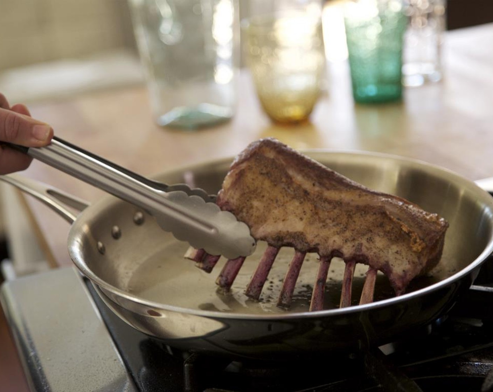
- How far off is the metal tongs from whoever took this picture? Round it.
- 29 inches
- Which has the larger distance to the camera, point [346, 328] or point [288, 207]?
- point [288, 207]
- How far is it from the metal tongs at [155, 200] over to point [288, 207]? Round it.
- 4 inches
